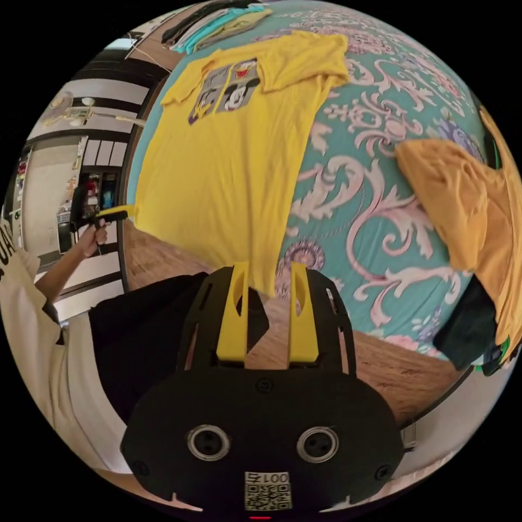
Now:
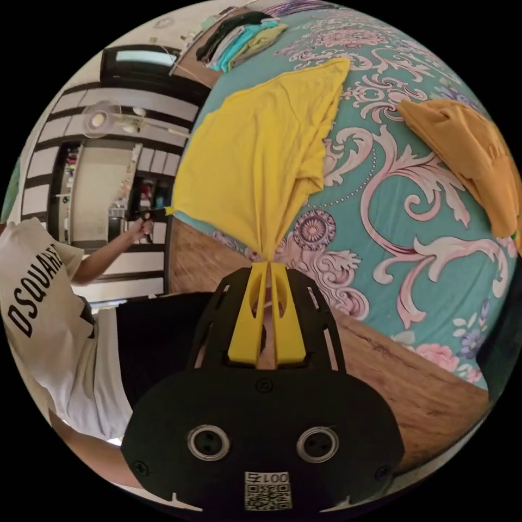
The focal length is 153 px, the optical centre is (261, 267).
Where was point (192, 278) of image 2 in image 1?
[152, 275]
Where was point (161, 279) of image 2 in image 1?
[119, 280]
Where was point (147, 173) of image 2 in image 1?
[92, 167]
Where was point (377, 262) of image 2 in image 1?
[356, 286]
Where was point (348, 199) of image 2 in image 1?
[336, 234]
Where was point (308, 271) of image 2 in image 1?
hidden
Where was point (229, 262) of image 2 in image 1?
[190, 256]
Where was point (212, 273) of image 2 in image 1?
[173, 268]
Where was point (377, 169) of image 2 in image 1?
[364, 208]
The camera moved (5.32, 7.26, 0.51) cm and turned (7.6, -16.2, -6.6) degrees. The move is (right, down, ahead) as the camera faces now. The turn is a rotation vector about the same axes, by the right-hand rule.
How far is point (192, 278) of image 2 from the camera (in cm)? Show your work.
Match in image 1: (152, 275)
Lens distortion: too large to triangulate
Depth ≈ 209.1 cm
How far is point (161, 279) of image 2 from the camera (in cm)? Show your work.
Match in image 1: (119, 280)
Lens distortion: too large to triangulate
Depth ≈ 279.3 cm
